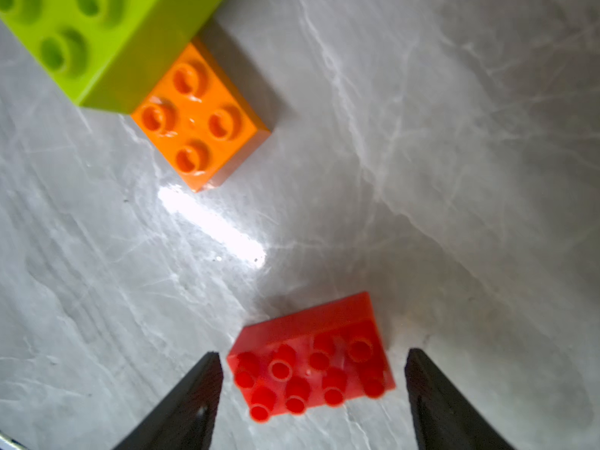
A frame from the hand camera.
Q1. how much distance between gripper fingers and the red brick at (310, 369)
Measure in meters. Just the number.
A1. 0.002

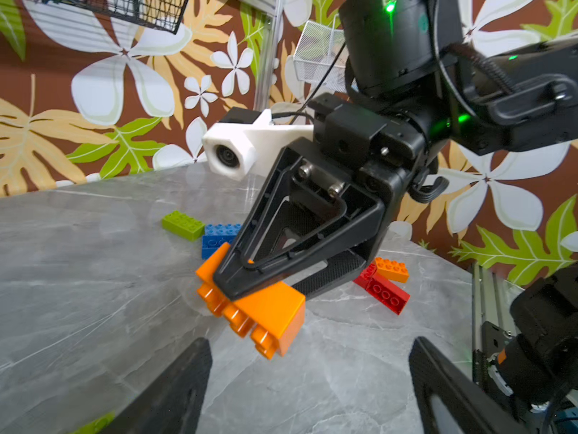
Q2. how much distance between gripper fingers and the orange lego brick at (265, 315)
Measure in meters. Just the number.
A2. 0.042

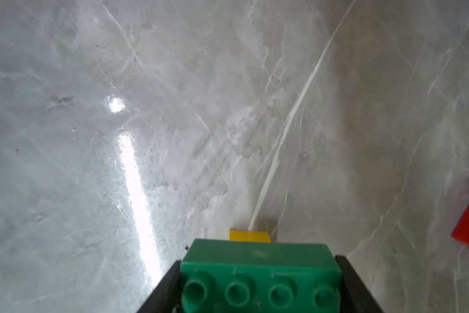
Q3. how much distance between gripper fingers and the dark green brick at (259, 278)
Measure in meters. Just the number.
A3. 0.028

